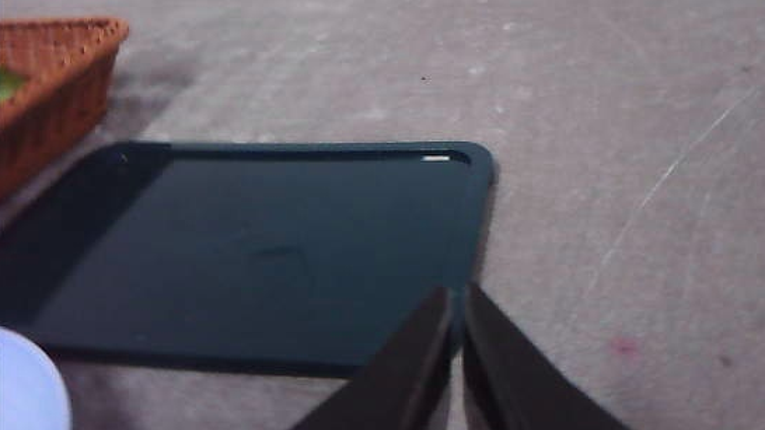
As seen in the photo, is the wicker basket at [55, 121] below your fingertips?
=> no
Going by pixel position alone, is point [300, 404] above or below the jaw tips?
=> below
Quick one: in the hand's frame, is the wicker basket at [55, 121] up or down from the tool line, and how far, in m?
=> 0.063 metres down
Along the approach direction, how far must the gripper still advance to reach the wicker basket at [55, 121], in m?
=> 0.299 metres
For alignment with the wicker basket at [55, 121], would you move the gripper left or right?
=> left
